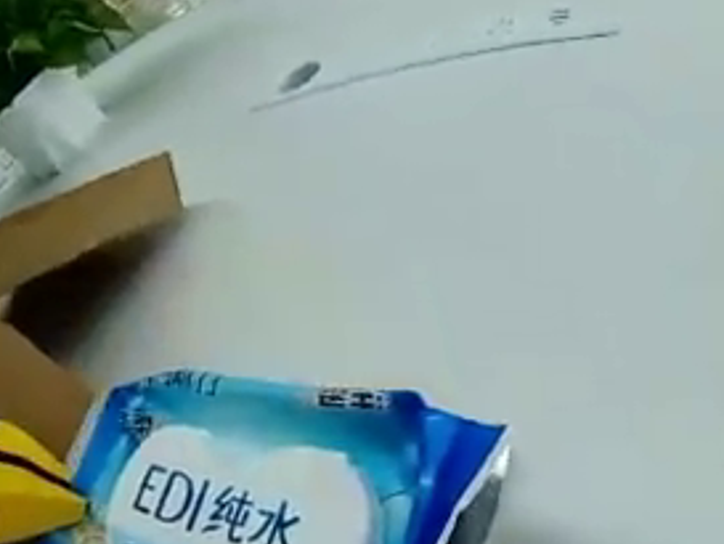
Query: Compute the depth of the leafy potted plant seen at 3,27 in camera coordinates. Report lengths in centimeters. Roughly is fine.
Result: Approximately 56 cm
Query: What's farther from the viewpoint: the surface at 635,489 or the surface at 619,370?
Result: The surface at 619,370
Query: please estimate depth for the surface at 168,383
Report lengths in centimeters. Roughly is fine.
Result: Approximately 20 cm
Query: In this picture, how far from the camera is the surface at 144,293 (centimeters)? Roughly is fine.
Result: Approximately 34 cm
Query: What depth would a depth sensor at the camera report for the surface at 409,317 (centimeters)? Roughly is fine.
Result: Approximately 22 cm
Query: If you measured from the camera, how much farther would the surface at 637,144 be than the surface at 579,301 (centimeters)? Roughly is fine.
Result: Approximately 4 cm
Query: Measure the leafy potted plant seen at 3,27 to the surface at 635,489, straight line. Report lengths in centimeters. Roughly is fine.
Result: Approximately 78 cm
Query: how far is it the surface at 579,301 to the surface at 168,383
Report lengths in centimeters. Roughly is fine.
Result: Approximately 15 cm
